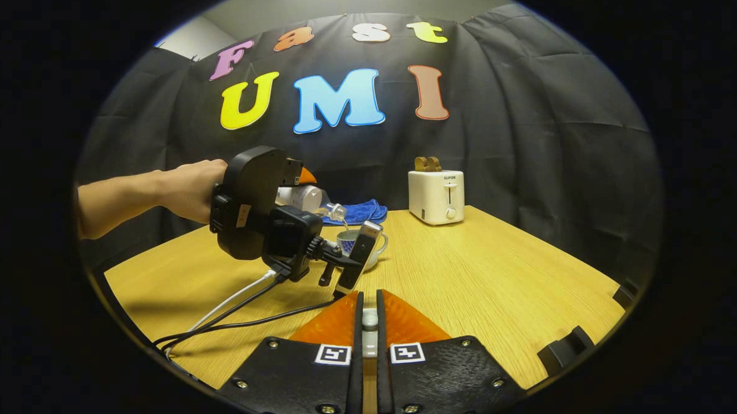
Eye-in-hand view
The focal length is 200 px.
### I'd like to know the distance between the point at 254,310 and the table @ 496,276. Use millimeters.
369 mm

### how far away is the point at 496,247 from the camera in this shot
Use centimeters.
34.2 cm

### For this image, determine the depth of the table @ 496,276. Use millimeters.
246 mm

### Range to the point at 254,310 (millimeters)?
205 mm

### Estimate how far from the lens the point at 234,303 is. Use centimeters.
20.8 cm

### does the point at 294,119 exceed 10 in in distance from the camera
yep

